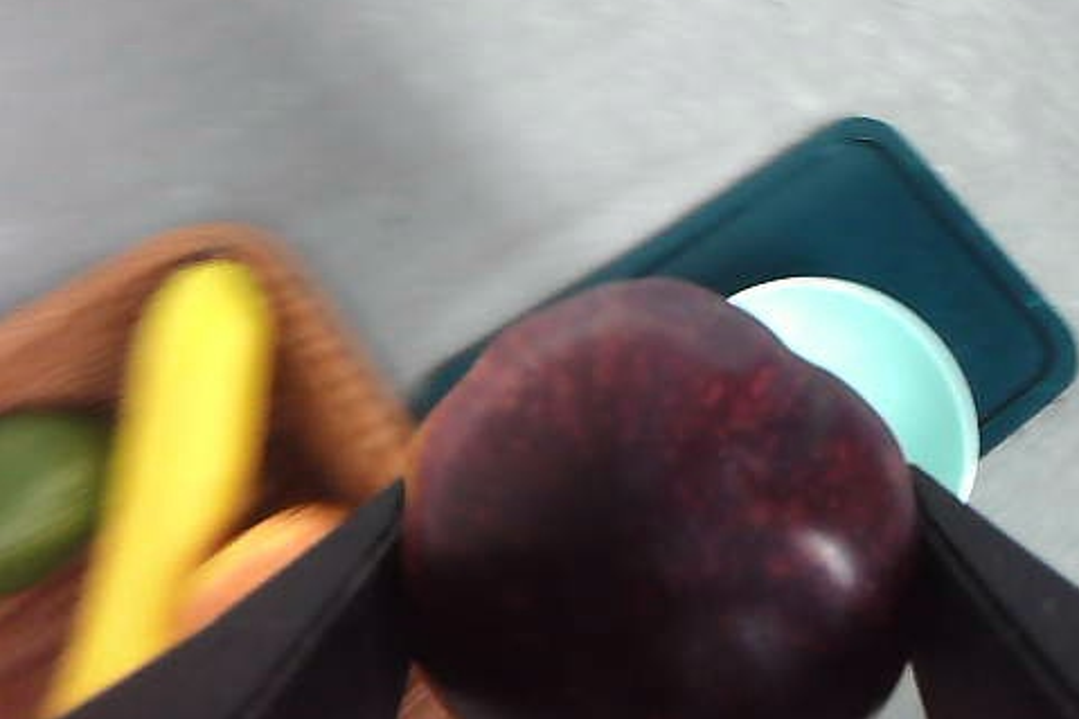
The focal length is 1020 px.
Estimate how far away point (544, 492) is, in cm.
9.3
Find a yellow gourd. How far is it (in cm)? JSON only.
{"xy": [183, 467], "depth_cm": 35.7}
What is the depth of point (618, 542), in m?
0.090
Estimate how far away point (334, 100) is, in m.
0.486
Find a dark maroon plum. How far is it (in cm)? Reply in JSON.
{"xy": [663, 515], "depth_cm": 9.0}
